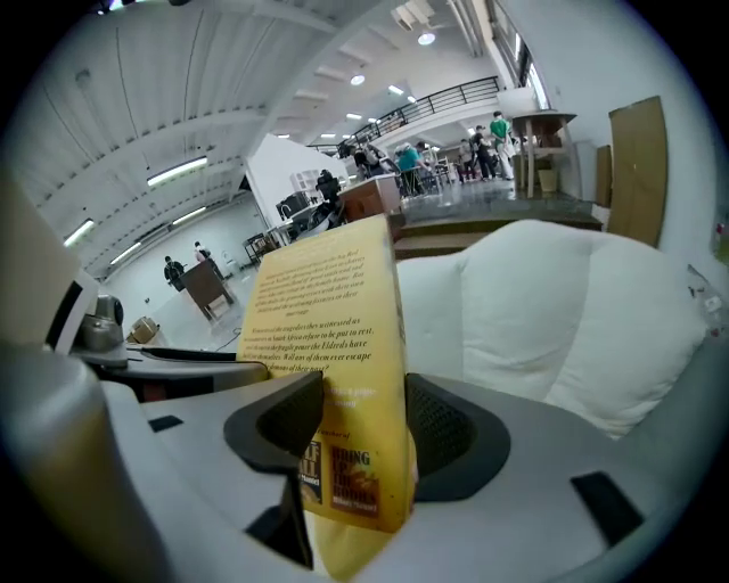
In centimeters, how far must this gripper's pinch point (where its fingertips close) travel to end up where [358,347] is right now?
1.6

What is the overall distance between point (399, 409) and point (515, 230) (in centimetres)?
34.7

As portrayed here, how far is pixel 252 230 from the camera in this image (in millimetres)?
5954

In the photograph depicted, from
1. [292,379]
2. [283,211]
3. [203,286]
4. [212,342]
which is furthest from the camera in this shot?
[283,211]

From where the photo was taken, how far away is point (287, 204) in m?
3.687

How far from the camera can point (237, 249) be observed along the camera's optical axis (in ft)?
18.581

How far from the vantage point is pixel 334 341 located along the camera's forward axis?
120 millimetres

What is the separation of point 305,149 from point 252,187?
2.486 m

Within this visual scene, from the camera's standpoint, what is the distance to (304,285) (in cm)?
14.4

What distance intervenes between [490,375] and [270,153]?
19.619 feet

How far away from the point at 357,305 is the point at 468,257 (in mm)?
284

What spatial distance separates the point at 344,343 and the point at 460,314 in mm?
263

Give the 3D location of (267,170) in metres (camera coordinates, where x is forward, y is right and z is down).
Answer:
(3.749, -2.583, -3.258)

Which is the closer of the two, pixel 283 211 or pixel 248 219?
pixel 283 211

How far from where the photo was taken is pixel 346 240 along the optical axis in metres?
0.149

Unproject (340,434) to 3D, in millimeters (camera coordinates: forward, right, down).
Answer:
(99, -16, 102)

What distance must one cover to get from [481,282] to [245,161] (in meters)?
5.381

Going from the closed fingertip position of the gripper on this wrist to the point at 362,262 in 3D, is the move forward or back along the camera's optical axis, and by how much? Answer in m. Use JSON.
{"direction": "forward", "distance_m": 0.031}

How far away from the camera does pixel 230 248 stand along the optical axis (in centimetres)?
547.0

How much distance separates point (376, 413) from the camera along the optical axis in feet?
0.321

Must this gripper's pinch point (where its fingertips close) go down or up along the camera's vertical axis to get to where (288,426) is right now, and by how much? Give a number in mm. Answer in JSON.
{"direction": "down", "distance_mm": 19}

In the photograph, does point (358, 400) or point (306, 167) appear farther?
point (306, 167)

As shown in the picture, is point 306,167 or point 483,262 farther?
point 306,167

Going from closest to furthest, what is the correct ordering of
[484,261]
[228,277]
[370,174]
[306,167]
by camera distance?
1. [484,261]
2. [370,174]
3. [306,167]
4. [228,277]

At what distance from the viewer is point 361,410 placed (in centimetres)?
10.1

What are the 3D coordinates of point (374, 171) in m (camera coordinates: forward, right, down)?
(2.758, 0.215, -2.163)

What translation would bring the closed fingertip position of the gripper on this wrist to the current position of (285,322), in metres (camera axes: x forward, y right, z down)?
(0.032, -0.059, -0.025)
